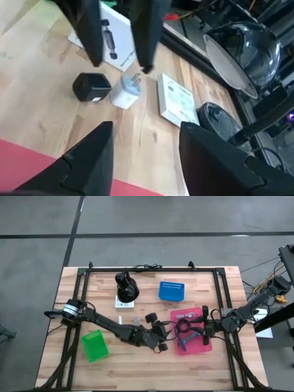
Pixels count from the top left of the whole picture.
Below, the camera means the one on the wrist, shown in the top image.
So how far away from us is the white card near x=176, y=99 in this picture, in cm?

51.1 centimeters.

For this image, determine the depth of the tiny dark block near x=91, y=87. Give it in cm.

36.3 centimeters.

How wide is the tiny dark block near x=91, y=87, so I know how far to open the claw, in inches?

2.0 inches.

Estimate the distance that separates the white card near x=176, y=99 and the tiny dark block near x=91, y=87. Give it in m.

0.203 meters.

